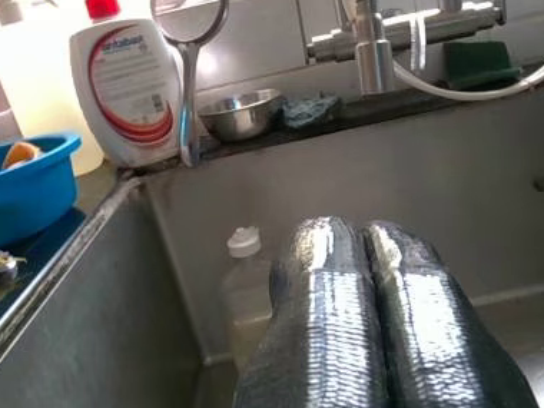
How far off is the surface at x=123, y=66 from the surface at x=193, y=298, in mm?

238 mm.

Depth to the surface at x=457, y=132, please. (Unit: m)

0.544 m.

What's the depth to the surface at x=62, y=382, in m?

0.333 m.

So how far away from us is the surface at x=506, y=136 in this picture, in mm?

543 mm.

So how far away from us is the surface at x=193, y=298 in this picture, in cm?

59.6 cm.

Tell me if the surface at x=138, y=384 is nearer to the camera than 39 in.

Yes.

